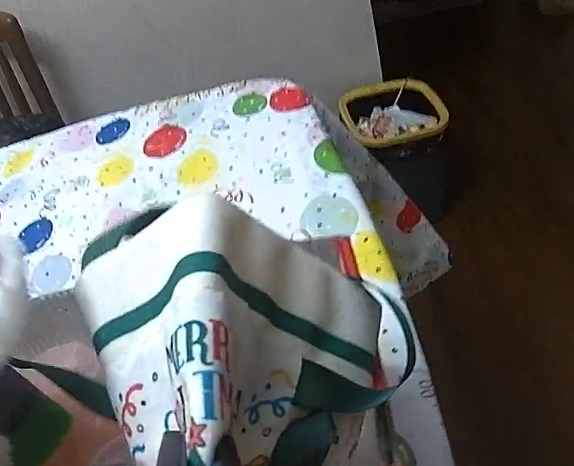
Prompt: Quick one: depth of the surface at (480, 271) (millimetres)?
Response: 1326 mm

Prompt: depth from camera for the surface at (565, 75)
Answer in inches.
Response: 73.0 in

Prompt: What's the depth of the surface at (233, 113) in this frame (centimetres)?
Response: 57.5 cm

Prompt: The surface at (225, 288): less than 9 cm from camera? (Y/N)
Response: N

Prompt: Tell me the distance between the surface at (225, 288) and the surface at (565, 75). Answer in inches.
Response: 80.7 in

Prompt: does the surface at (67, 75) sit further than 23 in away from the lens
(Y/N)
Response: Y

